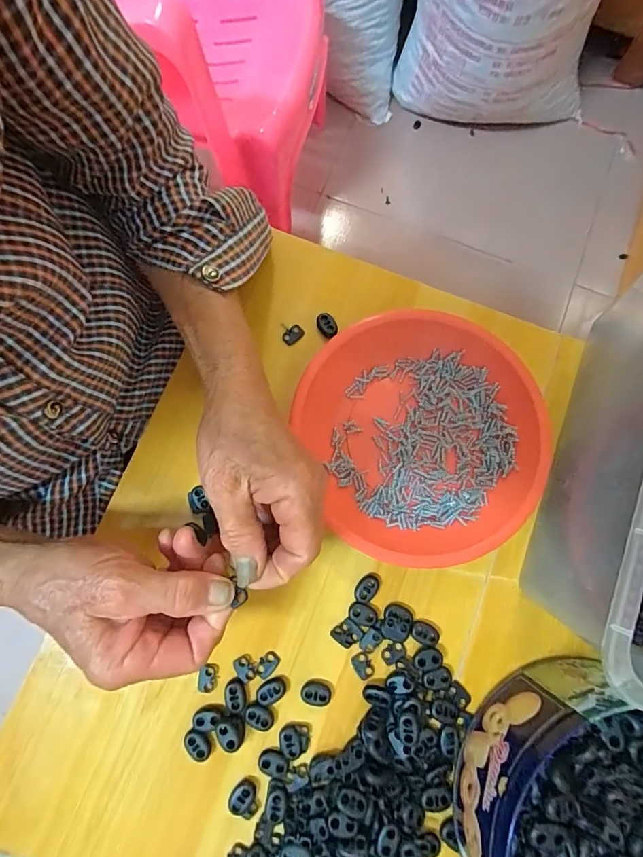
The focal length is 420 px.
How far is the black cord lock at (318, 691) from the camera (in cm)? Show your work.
Endpoints: (300, 693), (332, 693)
Physical size ≈ 2.3 cm
Apparent size = 332 - 300 = 32 px
Depth = focal length * physical size / apparent size = 420 * 2.3 / 32 = 30.2 cm
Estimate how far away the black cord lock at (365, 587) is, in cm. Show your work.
Endpoints: (375, 573), (358, 602)
Physical size ≈ 2.5 cm
Apparent size = sqrt((375 - 358)^2 + (602 - 573)^2) = 34 px
Depth = focal length * physical size / apparent size = 420 * 2.5 / 34 = 30.9 cm
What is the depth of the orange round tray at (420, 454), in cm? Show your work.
Endpoints: (291, 429), (551, 429)
Physical size ≈ 20.6 cm
Apparent size = 551 - 291 = 260 px
Depth = focal length * physical size / apparent size = 420 * 20.6 / 260 = 33.3 cm
